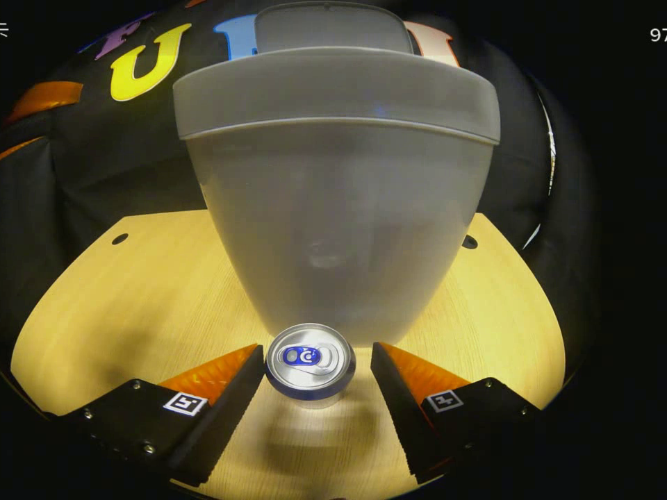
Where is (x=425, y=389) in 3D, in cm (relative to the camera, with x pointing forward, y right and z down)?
(7.9, 4.5, 7.4)

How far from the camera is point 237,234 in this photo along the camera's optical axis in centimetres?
13.3

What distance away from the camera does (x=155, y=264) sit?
0.341m

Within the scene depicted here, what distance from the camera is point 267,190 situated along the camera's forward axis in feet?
0.354

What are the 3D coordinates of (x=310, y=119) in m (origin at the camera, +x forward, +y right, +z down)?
(0.082, -0.009, -0.065)

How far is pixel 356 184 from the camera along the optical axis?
10.3 cm

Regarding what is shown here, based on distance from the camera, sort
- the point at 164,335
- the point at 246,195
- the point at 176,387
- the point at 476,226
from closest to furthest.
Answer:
the point at 176,387
the point at 246,195
the point at 164,335
the point at 476,226

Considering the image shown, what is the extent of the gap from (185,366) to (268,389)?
0.114 m

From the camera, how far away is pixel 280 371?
11.4cm

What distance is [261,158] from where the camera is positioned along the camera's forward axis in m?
0.095

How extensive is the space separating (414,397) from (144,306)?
0.400 meters

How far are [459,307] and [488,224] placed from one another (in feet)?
1.115

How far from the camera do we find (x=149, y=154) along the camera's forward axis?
39.0 cm

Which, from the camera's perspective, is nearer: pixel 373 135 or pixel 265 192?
pixel 373 135

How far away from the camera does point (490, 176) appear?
1.580 feet

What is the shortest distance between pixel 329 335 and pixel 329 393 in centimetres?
4.5

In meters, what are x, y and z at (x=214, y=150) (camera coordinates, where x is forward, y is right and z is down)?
(0.091, -0.060, -0.059)

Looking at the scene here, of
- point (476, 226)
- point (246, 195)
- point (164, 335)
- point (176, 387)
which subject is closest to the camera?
point (176, 387)

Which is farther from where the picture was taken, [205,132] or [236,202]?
[236,202]

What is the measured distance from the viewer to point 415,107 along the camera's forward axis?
0.246 feet

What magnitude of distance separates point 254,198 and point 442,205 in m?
0.103

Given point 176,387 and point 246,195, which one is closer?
point 176,387

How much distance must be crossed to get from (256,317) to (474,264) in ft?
1.239
